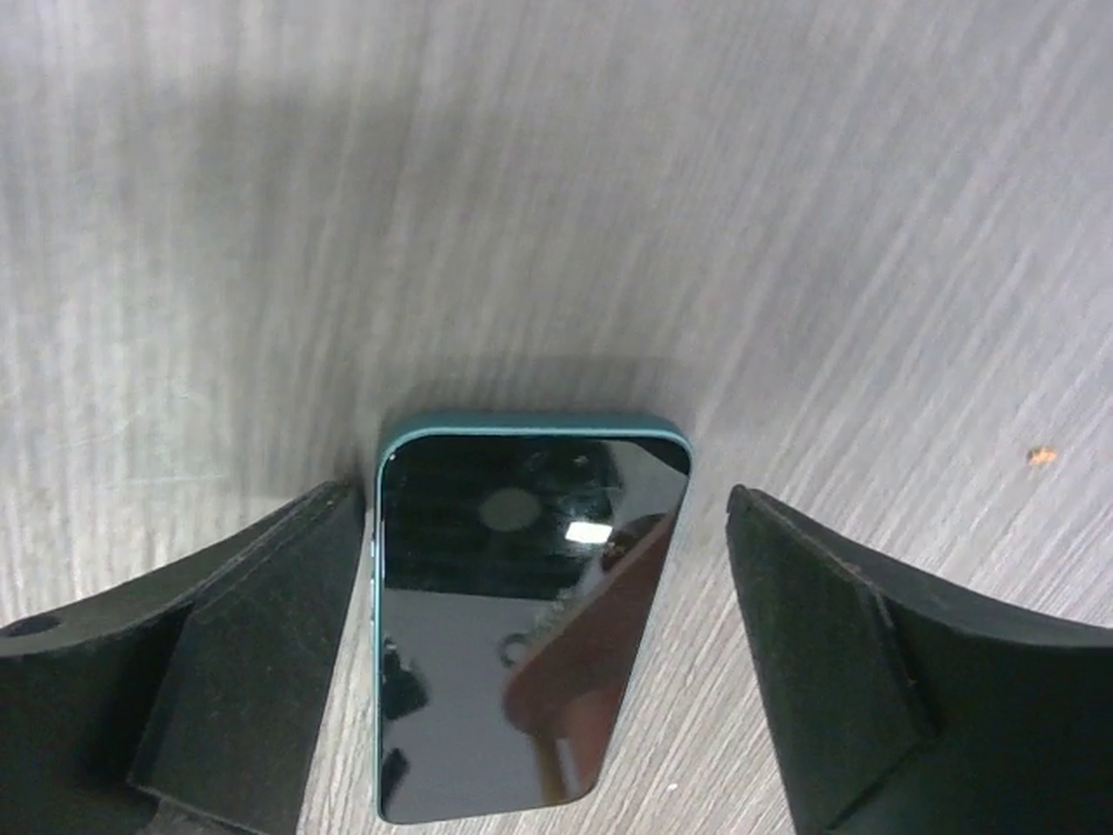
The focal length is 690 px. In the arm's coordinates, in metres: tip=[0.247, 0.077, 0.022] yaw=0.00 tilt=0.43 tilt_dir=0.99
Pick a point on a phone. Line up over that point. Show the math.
Phone: pixel (524, 526)
Spot straight below the gripper: (539, 496)
Offset right in the image ~ -0.004 m
Offset up in the image ~ -0.008 m
Image right, in the arm's axes = (cos(yaw), sin(yaw)) = (cos(0.00), sin(0.00)) = (1.000, 0.000)
Image up, in the arm's axes = (-sin(yaw), cos(yaw)) = (0.000, 1.000)
Move = offset right * image right + offset up * image up = -0.004 * (1.000, 0.000) + (-0.008) * (0.000, 1.000) = (-0.004, -0.008) m
Target = tip + move = (0.247, 0.077) + (-0.004, -0.008) = (0.243, 0.069) m
Distance to move = sqrt((-0.004)**2 + (-0.008)**2) = 0.009 m
Lined up before the move (within 0.02 m)? 0.009 < 0.02, so yes
